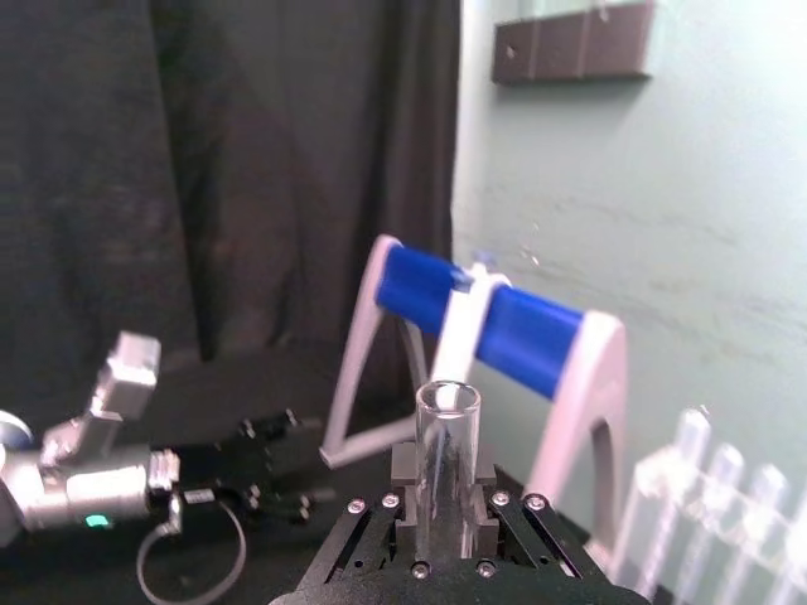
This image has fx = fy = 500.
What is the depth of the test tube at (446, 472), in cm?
14.3
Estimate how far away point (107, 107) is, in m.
0.639
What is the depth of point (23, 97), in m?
0.593
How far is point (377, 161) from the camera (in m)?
0.847
